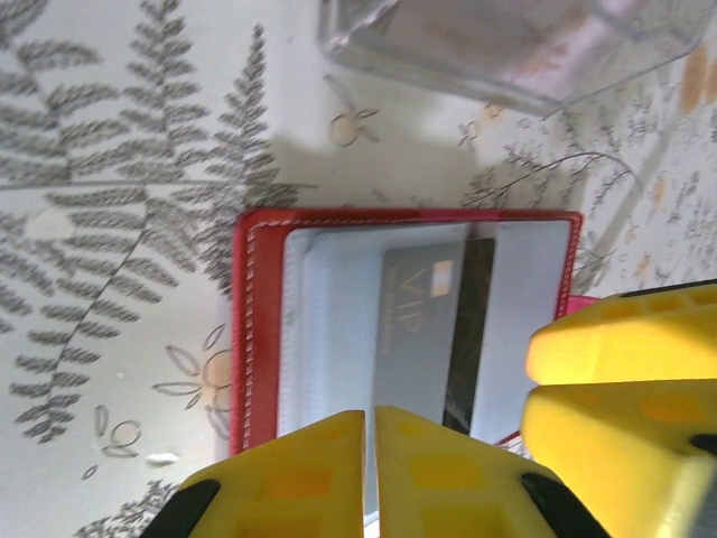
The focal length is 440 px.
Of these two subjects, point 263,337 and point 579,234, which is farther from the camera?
point 579,234

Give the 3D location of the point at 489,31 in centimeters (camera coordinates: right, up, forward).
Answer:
(3.5, 6.6, 12.1)

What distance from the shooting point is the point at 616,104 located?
0.203 meters

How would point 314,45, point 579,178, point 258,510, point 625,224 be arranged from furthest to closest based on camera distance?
point 625,224 → point 579,178 → point 314,45 → point 258,510

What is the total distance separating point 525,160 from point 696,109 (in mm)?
188

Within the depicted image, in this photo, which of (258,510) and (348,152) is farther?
(348,152)

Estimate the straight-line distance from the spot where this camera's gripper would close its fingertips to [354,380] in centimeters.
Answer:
2.9

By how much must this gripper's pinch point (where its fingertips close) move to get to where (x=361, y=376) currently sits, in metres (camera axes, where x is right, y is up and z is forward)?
(-0.002, 0.004, 0.030)

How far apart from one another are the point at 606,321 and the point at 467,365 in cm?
4.9

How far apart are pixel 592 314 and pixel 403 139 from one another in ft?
0.258

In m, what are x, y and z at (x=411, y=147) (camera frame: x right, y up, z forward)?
(0.014, 0.036, 0.128)

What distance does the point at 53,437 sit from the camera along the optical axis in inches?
3.39

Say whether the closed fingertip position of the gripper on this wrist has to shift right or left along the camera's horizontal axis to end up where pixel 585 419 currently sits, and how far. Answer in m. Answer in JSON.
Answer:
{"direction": "right", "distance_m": 0.044}

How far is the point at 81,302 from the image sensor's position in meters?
0.084

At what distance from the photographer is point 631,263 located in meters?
0.261

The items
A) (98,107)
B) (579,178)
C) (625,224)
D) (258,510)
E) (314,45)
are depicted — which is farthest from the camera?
(625,224)

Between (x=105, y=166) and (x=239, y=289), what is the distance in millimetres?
37

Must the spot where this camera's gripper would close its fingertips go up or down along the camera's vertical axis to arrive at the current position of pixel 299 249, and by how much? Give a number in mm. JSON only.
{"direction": "up", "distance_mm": 39}

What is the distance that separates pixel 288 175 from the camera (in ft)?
0.346

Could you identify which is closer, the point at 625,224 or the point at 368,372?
the point at 368,372

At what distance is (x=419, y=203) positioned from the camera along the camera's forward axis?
136 mm

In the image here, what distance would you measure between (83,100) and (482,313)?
0.131 meters

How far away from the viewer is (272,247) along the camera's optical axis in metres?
0.101

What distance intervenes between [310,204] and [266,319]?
31 mm

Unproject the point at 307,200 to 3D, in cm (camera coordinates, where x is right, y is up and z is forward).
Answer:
(-1.4, 1.8, 11.0)

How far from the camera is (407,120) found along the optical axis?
0.125m

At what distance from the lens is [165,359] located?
97mm
